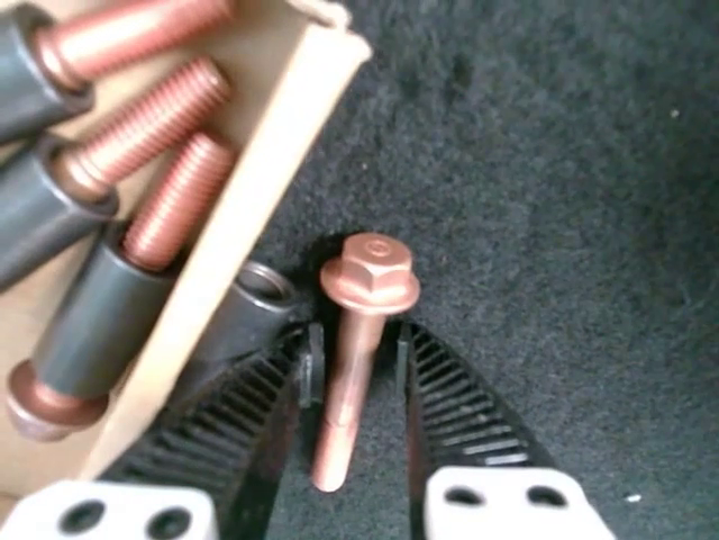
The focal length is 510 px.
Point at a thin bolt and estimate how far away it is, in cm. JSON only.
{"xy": [188, 190], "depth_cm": 10.7}
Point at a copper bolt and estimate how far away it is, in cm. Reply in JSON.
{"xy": [85, 47], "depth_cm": 9.5}
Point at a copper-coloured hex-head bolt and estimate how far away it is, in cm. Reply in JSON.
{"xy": [371, 280], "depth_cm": 11.5}
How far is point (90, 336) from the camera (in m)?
0.11
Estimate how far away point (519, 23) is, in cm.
10.8
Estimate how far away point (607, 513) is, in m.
0.18
